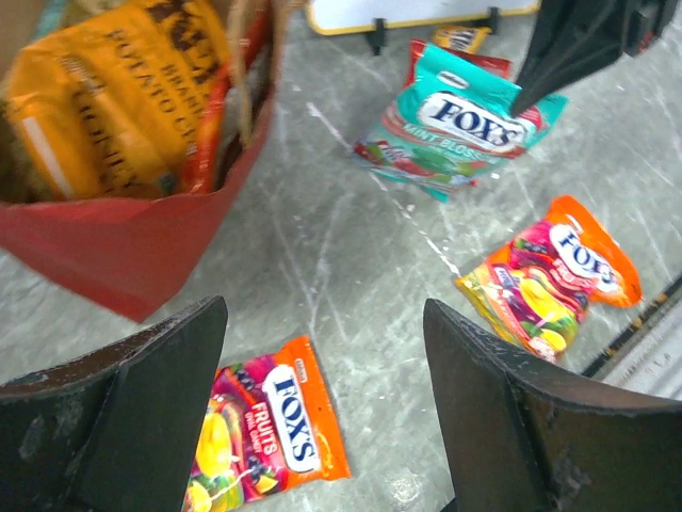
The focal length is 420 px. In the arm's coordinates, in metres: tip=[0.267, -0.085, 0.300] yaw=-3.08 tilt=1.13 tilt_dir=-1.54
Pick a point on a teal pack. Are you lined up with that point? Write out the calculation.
Teal pack: at (445, 132)
Spot straight below the gripper: (325, 349)
Error right in the image ≈ 0.094 m
Error up in the image ≈ 0.170 m
Image right, in the arm's axes = (cos(yaw), sin(yaw)) = (cos(-3.08), sin(-3.08)) = (-0.998, -0.062)
Image up, in the arm's axes = (-sin(yaw), cos(yaw)) = (0.062, -0.998)
Move = error right × image right + error up × image up = 0.094 × (-0.998, -0.062) + 0.170 × (0.062, -0.998) = (-0.083, -0.175) m
New position = tip + move = (0.267, -0.085) + (-0.083, -0.175) = (0.184, -0.260) m
Length of the move = √((-0.083)² + (-0.175)²) = 0.194 m
Lined up (within 0.02 m)? 0.194 ≥ 0.02, so no
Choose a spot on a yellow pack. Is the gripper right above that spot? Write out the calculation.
Yellow pack: at (108, 93)
Spot straight below the gripper: (325, 349)
Error right in the image ≈ -0.184 m
Error up in the image ≈ 0.196 m
Image right, in the arm's axes = (cos(yaw), sin(yaw)) = (cos(-3.08), sin(-3.08)) = (-0.998, -0.062)
Image up, in the arm's axes = (-sin(yaw), cos(yaw)) = (0.062, -0.998)
Move = error right × image right + error up × image up = -0.184 × (-0.998, -0.062) + 0.196 × (0.062, -0.998) = (0.196, -0.184) m
New position = tip + move = (0.267, -0.085) + (0.196, -0.184) = (0.463, -0.269) m
Length of the move = √(0.196² + (-0.184)²) = 0.269 m
Lined up (within 0.02 m)? 0.269 ≥ 0.02, so no
